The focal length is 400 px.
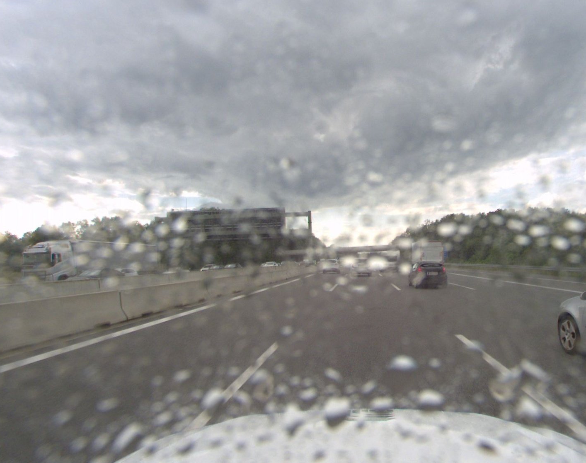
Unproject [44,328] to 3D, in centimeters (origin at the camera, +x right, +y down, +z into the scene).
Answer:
(-483, 194, 876)

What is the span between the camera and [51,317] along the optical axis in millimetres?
9053

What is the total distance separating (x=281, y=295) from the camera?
1806 centimetres

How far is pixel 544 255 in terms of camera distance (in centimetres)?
5511

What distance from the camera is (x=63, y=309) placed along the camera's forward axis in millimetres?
9410

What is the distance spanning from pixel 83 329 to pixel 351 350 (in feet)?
21.1

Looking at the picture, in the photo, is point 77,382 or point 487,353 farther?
point 487,353

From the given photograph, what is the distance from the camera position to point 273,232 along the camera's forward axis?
70.9 meters

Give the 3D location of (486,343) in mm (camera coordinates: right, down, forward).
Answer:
(3454, 1967, 6630)

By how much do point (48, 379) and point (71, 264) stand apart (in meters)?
34.6

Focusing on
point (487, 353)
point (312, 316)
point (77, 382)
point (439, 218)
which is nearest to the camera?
point (77, 382)

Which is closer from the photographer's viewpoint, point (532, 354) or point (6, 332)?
point (532, 354)

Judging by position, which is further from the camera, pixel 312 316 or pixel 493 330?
pixel 312 316

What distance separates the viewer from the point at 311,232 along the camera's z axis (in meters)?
69.8

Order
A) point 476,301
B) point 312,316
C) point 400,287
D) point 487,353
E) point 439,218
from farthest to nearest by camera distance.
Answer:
point 439,218
point 400,287
point 476,301
point 312,316
point 487,353

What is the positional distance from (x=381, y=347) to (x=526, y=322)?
4.29 meters

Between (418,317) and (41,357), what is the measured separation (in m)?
7.98

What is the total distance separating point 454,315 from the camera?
1004 cm

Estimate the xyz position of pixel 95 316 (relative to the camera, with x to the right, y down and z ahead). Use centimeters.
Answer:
(-460, 203, 1034)

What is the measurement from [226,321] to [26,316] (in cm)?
406

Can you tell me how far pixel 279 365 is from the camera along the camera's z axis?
6.05 m

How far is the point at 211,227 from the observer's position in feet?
242

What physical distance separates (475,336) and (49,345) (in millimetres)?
7987
